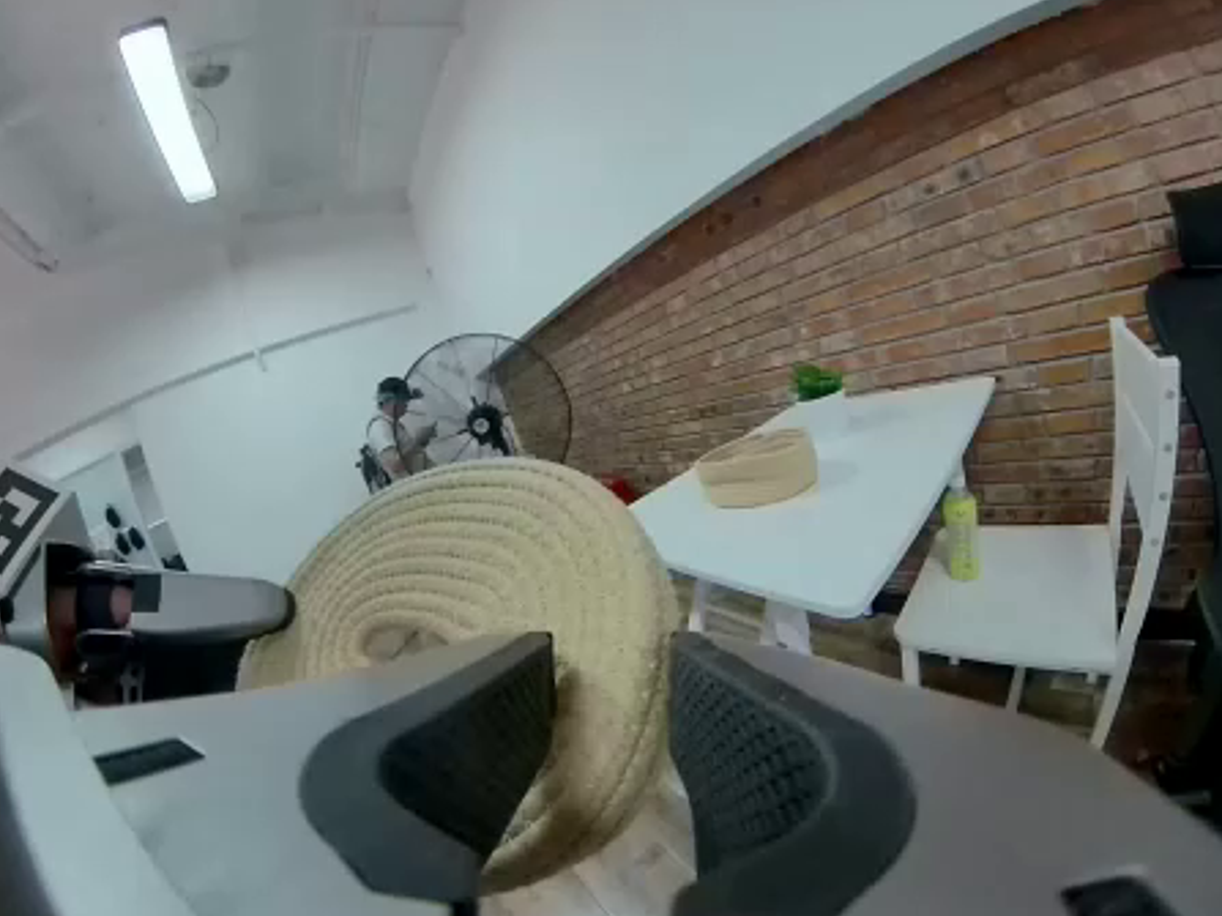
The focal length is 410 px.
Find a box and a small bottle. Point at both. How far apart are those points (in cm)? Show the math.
Box: at (755, 468), depth ≈ 64.4 cm
Small bottle: at (960, 531), depth ≈ 62.6 cm
Offset across the image ≈ 44.4 cm
Depth offset = 64.4 − 62.6 = 1.8 cm
Distance = √(offset across the image² + depth offset²) = √(44.4² + 1.8²) = 44.4 cm
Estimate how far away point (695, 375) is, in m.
1.531
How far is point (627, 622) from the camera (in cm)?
11.3
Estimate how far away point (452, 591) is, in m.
0.156
